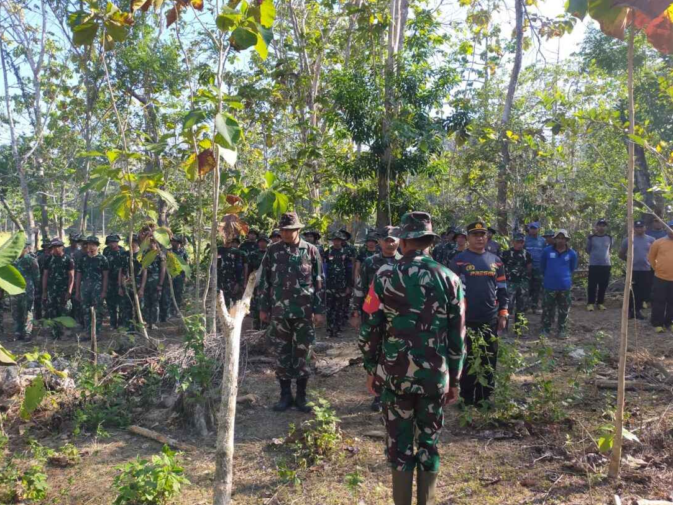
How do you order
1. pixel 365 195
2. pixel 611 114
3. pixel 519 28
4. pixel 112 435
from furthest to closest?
pixel 519 28 → pixel 365 195 → pixel 112 435 → pixel 611 114

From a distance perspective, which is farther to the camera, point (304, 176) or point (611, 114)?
point (304, 176)

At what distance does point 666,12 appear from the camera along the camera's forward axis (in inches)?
110

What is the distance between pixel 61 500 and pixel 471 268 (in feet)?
12.6

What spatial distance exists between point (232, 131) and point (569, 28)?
16.3ft

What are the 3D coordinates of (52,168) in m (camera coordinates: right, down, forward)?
(-10.24, -3.05, 17.45)

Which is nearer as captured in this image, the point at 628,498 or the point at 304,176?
the point at 628,498

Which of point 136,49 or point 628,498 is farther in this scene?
point 136,49

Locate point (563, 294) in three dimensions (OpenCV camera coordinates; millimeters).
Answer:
(3614, 663, 7806)

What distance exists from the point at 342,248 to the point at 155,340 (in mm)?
4453

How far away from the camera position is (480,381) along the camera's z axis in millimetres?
4343

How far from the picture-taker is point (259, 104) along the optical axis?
426 inches

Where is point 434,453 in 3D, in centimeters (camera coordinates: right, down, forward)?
(60, 124, 301)

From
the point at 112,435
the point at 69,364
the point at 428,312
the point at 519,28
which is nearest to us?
the point at 428,312

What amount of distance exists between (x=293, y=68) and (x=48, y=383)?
6.84 m

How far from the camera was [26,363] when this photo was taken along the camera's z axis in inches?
115

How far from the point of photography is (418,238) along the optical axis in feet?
10.1

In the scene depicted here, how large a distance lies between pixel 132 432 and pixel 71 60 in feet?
39.5

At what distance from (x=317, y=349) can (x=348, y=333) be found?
149 centimetres

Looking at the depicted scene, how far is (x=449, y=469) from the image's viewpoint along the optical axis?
147 inches

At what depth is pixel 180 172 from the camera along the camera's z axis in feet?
50.5

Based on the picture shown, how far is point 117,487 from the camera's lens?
310 cm

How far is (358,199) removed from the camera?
9.07m
